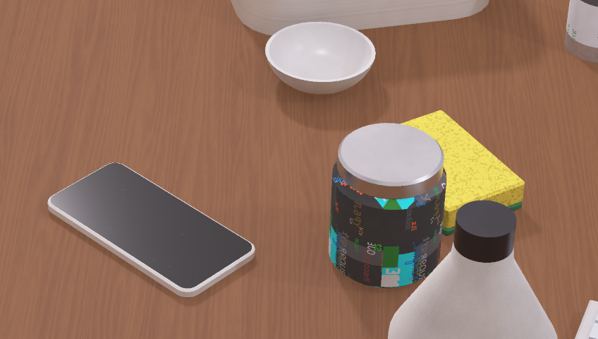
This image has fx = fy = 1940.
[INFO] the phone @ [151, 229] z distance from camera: 1.43 metres
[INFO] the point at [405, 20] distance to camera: 1.68 metres
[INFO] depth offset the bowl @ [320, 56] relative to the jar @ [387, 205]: 0.28 metres
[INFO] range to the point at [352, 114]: 1.57 metres
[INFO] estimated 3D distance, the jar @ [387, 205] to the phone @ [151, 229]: 0.19 metres
